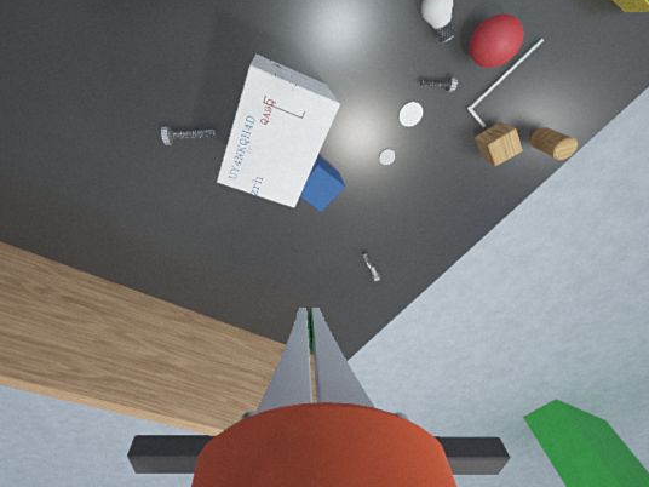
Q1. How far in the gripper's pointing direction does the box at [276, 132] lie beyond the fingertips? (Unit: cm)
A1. 18.3

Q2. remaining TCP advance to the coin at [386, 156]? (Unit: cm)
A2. 28.3

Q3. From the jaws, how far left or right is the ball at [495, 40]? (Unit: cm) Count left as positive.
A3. -17.5

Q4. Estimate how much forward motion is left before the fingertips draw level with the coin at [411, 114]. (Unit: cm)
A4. 28.2

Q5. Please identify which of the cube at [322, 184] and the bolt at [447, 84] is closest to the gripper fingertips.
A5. cube

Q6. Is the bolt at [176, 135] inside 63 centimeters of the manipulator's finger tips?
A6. yes

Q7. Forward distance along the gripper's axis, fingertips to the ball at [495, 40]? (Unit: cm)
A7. 24.3

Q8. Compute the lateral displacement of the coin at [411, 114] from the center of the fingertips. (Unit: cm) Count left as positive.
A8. -12.6

